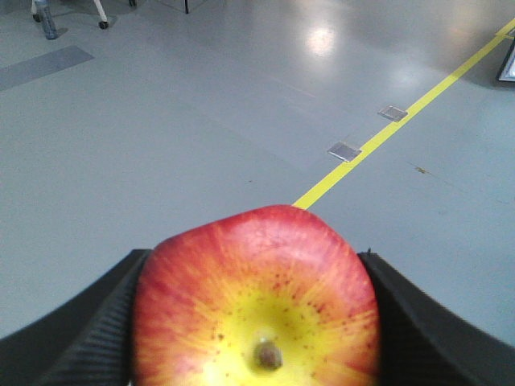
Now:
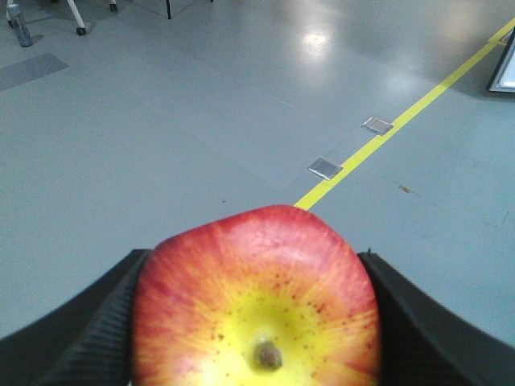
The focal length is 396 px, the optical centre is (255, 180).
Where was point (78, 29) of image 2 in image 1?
[101, 23]
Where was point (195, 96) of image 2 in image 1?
[215, 85]
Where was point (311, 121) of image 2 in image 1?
[328, 108]
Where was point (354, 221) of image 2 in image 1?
[374, 199]
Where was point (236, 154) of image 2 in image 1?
[258, 138]
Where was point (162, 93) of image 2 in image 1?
[184, 82]
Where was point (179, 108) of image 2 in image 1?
[201, 97]
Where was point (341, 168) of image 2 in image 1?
[360, 151]
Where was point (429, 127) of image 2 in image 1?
[441, 114]
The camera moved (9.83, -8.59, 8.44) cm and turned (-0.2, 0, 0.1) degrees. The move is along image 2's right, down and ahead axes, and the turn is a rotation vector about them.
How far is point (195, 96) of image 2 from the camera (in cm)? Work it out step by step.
Match in image 1: (215, 85)
Lens distortion: small
Without the rotation = (215, 85) rotated by (0.2, 0, -0.1) degrees = (215, 84)
Disparity in x = 215 - 195 = 20 px
Pixels from centre = 215 - 255 = -40 px
Depth = (focal length × move right - pixels from centre × move ahead) / disparity = (396 × 9.83 - (-40) × 8.44) / 20 = (3892.68 - (-337.6)) / 20 = 4230.28 / 20 = 211.5 cm
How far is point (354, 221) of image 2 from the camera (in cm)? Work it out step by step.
Match in image 1: (374, 199)
Lens distortion: small
Without the rotation = (374, 199) rotated by (0.2, 0, -0.1) degrees = (374, 197)
Disparity in y = 197 - 221 = -24 px
Pixels from centre = 197 - 180 = 17 px
Depth = (focal length × move down - pixels from centre × move ahead) / disparity = (396 × (-8.59) - 17 × 8.44) / (-24) = (-3401.64 - 143.48) / (-24) = -3545.12 / (-24) = 147.7 cm
